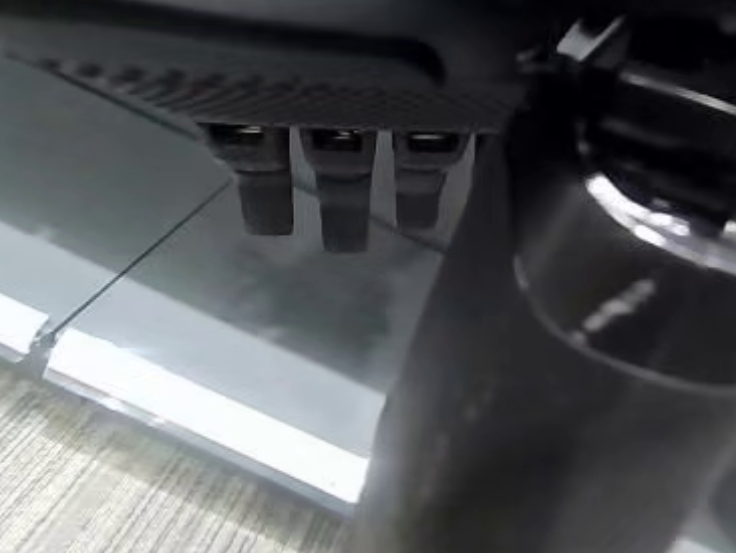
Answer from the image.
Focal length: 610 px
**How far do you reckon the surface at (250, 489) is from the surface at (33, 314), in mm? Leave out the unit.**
244

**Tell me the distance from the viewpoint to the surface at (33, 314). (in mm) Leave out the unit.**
519

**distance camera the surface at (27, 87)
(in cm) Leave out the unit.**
70.0

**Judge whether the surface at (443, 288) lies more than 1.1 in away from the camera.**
yes

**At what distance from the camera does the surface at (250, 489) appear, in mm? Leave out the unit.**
593

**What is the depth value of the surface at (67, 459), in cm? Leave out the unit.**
57.9

